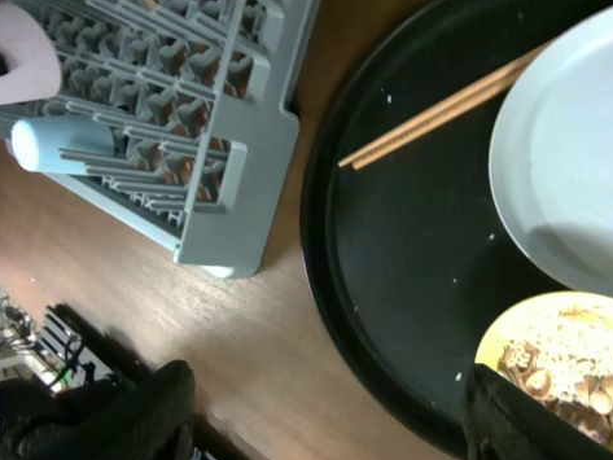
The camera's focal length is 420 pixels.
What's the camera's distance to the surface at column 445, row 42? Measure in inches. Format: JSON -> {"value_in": 12.8}
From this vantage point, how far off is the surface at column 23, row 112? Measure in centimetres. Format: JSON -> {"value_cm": 61.9}
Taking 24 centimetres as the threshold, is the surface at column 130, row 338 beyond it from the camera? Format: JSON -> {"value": true}
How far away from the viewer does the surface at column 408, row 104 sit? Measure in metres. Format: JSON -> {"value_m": 0.341}
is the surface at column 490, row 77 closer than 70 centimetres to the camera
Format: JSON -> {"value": true}
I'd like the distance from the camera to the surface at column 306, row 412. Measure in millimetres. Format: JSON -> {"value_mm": 404}
